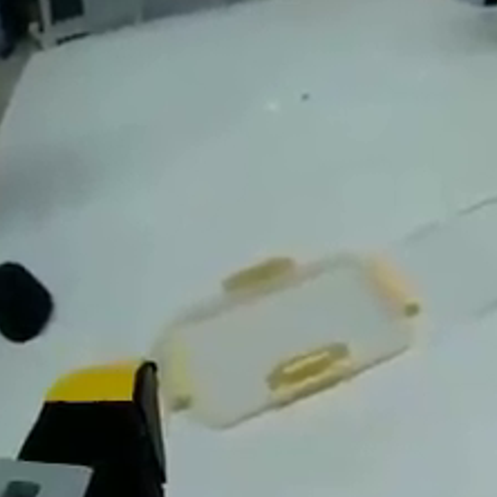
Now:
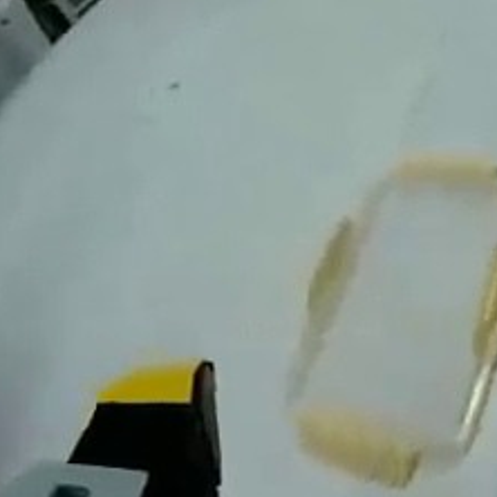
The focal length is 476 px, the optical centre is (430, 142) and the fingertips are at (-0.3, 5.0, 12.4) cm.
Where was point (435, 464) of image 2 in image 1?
[200, 420]
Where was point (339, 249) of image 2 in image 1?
[268, 272]
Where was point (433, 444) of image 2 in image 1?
[208, 408]
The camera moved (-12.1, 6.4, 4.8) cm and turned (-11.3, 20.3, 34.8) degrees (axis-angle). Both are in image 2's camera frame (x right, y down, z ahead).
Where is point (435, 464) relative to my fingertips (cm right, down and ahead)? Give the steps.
Same point in image 1: (200, 420)
Lens distortion: significant, but it mostly cancels in the depth
Without the rotation = (200, 420) rotated by (11.3, -20.3, -34.8) degrees = (209, 478)
Shift in x = 209 − 435 = -226 px
Pixels from centre = 209 − 430 = -221 px
Depth = (focal length × move right − pixels from centre × move ahead) ÷ shift = (476 × (-12.1) − (-221) × 4.8) ÷ (-226) = (-5759.6 − (-1060.8)) ÷ (-226) = -4698.8 ÷ (-226) = 20.8 cm
Right of the camera ≈ 0.3 cm
Down from the camera ≈ 16.9 cm
From the fingertips = (right, down, depth) − fingertips = (0.3, 16.9, 20.8) − (-0.3, 5.0, 12.4) = (0.6, 11.9, 8.4) cm
Between the fingers? no
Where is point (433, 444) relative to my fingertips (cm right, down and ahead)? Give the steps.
Same point in image 1: (208, 408)
Lens distortion: significant, but it mostly cancels in the depth
Without the rotation = (208, 408) rotated by (11.3, -20.3, -34.8) degrees = (208, 464)
Shift in x = 208 − 433 = -225 px
Pixels from centre = 208 − 430 = -222 px
Depth = (focal length × move right − pixels from centre × move ahead) ÷ shift = (476 × (-12.1) − (-222) × 4.8) ÷ (-225) = (-5759.6 − (-1065.6)) ÷ (-225) = -4694 ÷ (-225) = 20.9 cm
Right of the camera ≈ 0.1 cm
Down from the camera ≈ 15.5 cm
From the fingertips = (right, down, depth) − fingertips = (0.1, 15.5, 20.9) − (-0.3, 5.0, 12.4) = (0.4, 10.5, 8.5) cm
Between the fingers? no
